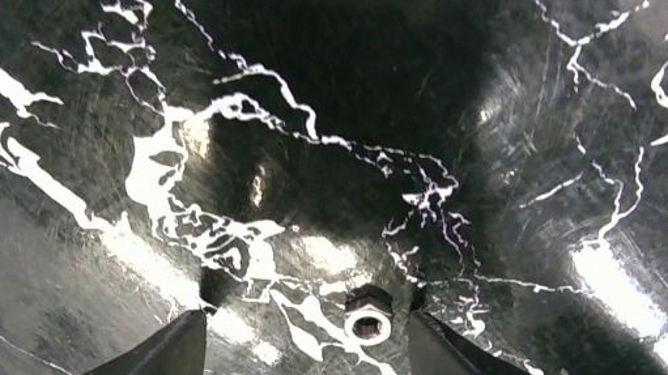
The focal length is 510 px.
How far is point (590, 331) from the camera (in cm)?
14.9
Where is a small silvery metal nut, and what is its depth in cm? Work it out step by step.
Position in the image: (367, 318)
Edges: (367, 285), (367, 345)
Size in pixels = 345 - 285 = 60 px
True size ≈ 1.8 cm
Distance from the camera = focal length * true size / size in pixels = 510 * 1.8 / 60 = 15.3 cm
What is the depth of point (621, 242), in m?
0.131
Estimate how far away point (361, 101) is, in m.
0.116
